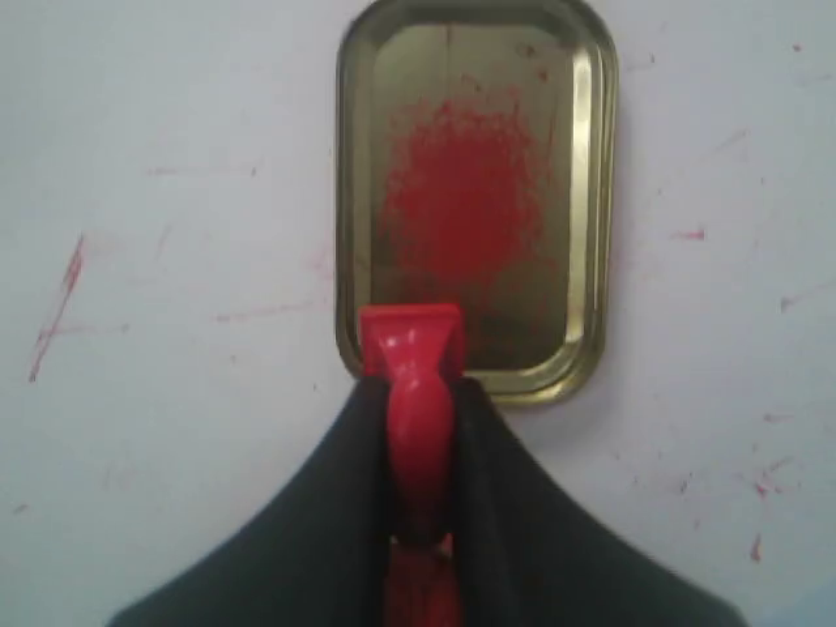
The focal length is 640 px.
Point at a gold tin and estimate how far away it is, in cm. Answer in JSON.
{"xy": [527, 68], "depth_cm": 20.0}
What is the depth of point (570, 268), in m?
0.204
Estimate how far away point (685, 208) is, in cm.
20.5
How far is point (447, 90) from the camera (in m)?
0.201
